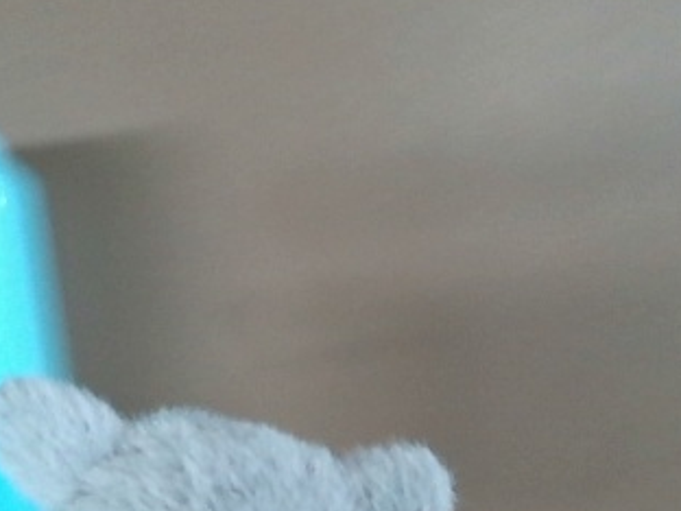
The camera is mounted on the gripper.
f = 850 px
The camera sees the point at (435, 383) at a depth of 36.3 centimeters.
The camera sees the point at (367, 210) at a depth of 35.2 centimeters.
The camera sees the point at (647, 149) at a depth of 37.1 centimeters.
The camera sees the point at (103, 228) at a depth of 33.2 centimeters.
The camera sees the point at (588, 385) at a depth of 37.5 centimeters.
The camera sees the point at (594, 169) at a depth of 36.8 centimeters.
